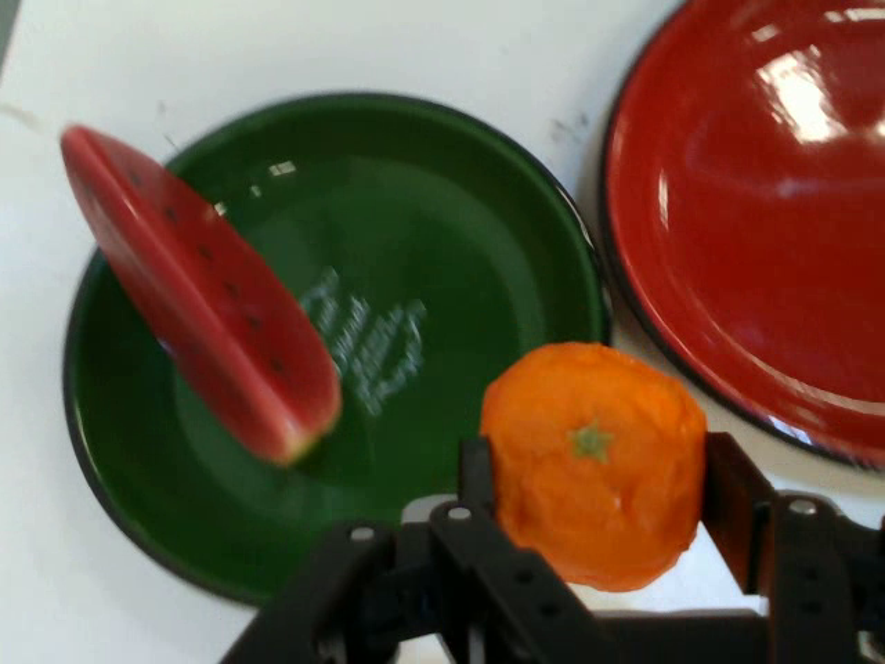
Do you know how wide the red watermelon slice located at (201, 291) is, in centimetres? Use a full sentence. For the red watermelon slice located at (201, 291), the width is 5.3 centimetres.
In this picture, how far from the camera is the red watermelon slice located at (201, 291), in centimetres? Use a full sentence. In camera coordinates, the red watermelon slice located at (201, 291) has a depth of 29.3 centimetres.
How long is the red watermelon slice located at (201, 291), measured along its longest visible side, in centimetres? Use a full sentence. The true length of the red watermelon slice located at (201, 291), not its pixel size, is 14.6 centimetres.
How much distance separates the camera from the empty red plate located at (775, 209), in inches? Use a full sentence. Looking through the camera, the empty red plate located at (775, 209) is about 14.0 inches away.
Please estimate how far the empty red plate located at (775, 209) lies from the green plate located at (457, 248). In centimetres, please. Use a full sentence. The straight-line distance between the empty red plate located at (775, 209) and the green plate located at (457, 248) is 13.5 centimetres.
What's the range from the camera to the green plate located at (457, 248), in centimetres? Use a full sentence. The green plate located at (457, 248) is at a depth of 36.7 centimetres.
